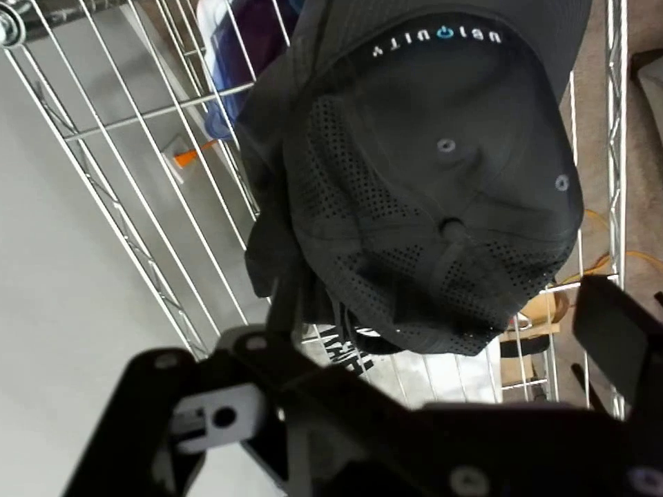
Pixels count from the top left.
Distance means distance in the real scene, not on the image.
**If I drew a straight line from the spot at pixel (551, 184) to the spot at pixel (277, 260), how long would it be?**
16.9 centimetres or so.

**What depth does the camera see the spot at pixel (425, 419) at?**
About 8.5 centimetres from the camera.

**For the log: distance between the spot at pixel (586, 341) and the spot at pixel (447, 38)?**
About 17.0 centimetres apart.

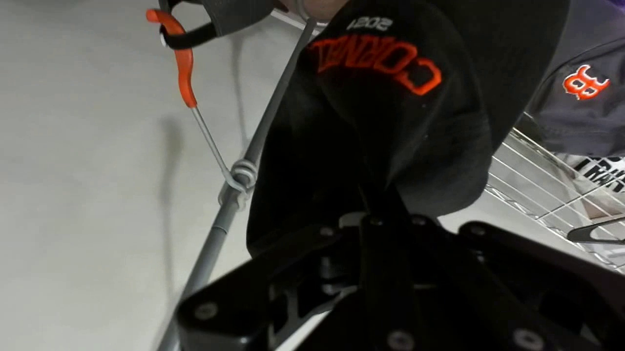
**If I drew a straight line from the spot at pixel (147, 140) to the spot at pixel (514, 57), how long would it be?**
81.4 centimetres or so.

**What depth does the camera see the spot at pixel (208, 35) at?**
About 46.8 centimetres from the camera.

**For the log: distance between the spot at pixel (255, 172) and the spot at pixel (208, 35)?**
About 27.6 centimetres apart.

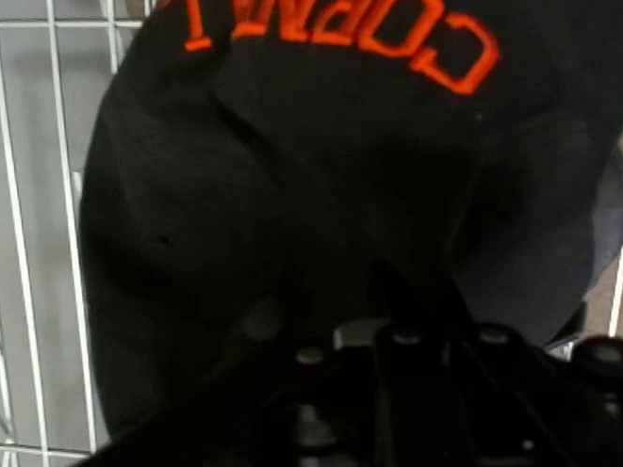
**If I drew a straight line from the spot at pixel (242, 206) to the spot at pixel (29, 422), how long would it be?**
33.3 centimetres or so.

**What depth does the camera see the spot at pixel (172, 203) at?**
About 17.2 centimetres from the camera.

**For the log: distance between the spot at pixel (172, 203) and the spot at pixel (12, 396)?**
About 31.9 centimetres apart.

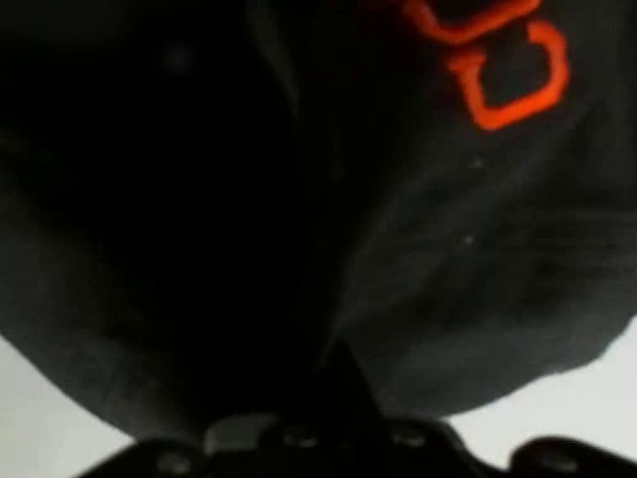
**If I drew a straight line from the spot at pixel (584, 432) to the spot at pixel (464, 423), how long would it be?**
7.8 centimetres or so.

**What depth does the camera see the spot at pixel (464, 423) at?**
About 66.5 centimetres from the camera.

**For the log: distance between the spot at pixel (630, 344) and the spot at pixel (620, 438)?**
About 6.6 centimetres apart.

